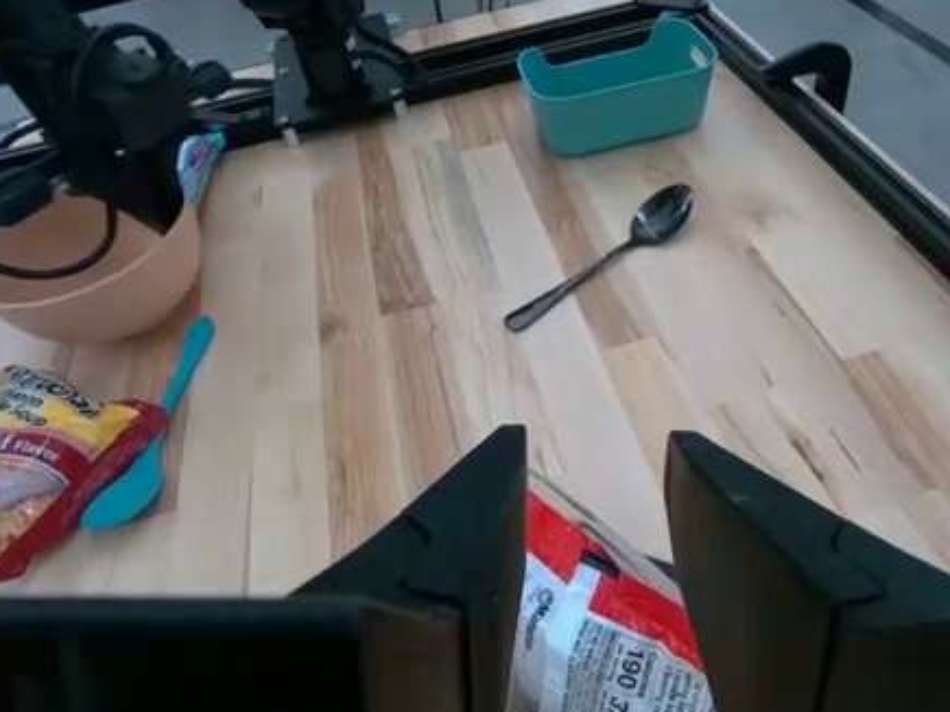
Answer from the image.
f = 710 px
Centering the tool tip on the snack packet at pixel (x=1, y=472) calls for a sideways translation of 296 mm to the left.
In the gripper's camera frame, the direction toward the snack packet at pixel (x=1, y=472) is down.
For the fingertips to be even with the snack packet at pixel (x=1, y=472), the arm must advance 230 mm.
